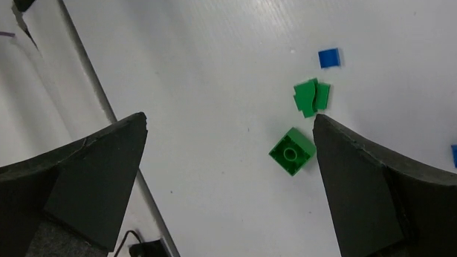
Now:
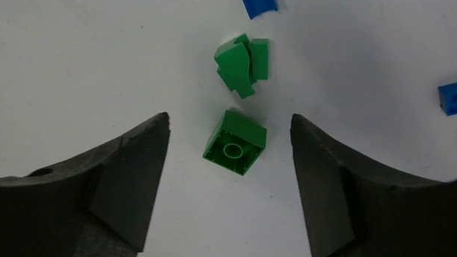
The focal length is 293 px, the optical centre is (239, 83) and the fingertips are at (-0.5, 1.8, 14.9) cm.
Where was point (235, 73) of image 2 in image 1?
[304, 99]
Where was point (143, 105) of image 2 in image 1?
[240, 114]
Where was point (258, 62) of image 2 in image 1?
[320, 97]
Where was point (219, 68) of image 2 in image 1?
[295, 94]
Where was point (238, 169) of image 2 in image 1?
[290, 170]
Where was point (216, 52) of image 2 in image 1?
[296, 84]
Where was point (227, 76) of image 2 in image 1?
[299, 100]
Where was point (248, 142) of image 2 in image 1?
[301, 149]
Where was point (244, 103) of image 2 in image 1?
[305, 122]
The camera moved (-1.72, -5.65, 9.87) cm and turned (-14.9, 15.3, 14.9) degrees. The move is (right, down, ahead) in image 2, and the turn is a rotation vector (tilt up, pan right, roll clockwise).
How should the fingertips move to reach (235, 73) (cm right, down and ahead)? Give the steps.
Same point in image 1: (304, 99)
Lens distortion: small
Without the rotation = (304, 99) rotated by (14.9, -15.3, -14.9) degrees = (218, 16)
Shift in y = 16 - 73 = -57 px
Pixels from centre = 16 - 83 = -67 px
Depth = (focal length * move down - pixels from centre * move ahead) / shift = (293 * (-5.65) - (-67) * 9.87) / (-57) = (-1655.45 - (-661.29)) / (-57) = -994.16 / (-57) = 17.4 cm
Right of the camera = (x - centre x) * depth / focal length = (235 - 239) * 17.4 / 293 = -0.2 cm
Down from the camera = (y - centre y) * depth / focal length = (73 - 83) * 17.4 / 293 = -0.6 cm
Offset = (right, down, depth) - fingertips = (-0.2, -0.6, 17.4) - (-0.5, 1.8, 14.9) = (0.3, -2.4, 2.5) cm
Between the fingers? no
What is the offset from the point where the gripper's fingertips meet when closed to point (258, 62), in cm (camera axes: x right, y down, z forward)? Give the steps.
Same point in image 1: (320, 97)
Lens distortion: small
Without the rotation = (320, 97) rotated by (14.9, -15.3, -14.9) degrees = (232, 10)
Shift in y = 10 - 62 = -52 px
Pixels from centre = 10 - 83 = -73 px
Depth = (focal length * move down - pixels from centre * move ahead) / shift = (293 * (-5.65) - (-73) * 9.87) / (-52) = (-1655.45 - (-720.51)) / (-52) = -934.94 / (-52) = 18.0 cm
Right of the camera = (x - centre x) * depth / focal length = (258 - 239) * 18.0 / 293 = 1.2 cm
Down from the camera = (y - centre y) * depth / focal length = (62 - 83) * 18.0 / 293 = -1.3 cm
Offset = (right, down, depth) - fingertips = (1.2, -1.3, 18.0) - (-0.5, 1.8, 14.9) = (1.7, -3.1, 3.1) cm
Between the fingers? no
